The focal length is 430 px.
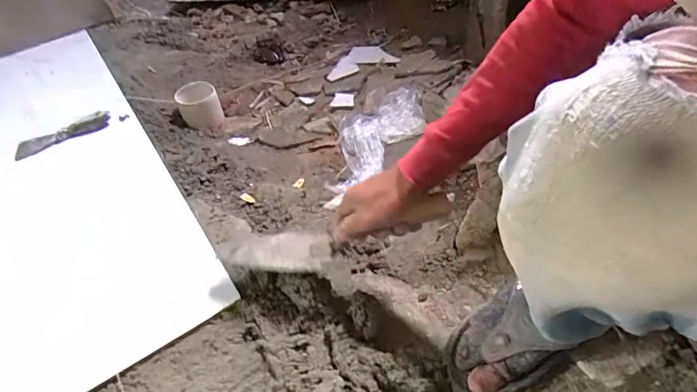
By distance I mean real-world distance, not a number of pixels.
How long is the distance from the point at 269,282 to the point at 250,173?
0.978 feet

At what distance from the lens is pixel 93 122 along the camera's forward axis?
0.907 metres

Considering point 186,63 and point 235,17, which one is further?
point 235,17

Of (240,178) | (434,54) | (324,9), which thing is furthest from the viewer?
(324,9)

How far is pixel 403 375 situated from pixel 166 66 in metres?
1.096

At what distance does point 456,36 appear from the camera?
1217 mm

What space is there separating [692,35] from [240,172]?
0.739 meters

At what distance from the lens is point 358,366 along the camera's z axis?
1.673 ft

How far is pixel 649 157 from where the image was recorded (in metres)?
0.147

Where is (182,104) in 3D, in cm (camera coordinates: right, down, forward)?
(-38.7, -21.4, 101.0)

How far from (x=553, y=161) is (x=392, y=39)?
122.4 centimetres

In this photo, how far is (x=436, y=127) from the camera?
0.469 m

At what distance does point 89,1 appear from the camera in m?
1.397

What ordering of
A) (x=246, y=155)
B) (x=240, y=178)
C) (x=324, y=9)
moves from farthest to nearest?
(x=324, y=9)
(x=246, y=155)
(x=240, y=178)

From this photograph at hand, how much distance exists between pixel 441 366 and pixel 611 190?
1.389 ft

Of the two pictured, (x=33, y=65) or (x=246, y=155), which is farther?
(x=33, y=65)

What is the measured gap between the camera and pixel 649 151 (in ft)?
0.482

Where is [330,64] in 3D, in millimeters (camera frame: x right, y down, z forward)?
(-51, -374, 1230)

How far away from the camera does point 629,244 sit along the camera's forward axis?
15.4cm

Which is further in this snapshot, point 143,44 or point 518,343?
point 143,44

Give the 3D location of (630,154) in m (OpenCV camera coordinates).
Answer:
(0.097, -0.014, 0.150)

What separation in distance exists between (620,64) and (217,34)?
4.758 ft

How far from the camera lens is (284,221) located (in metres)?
0.712
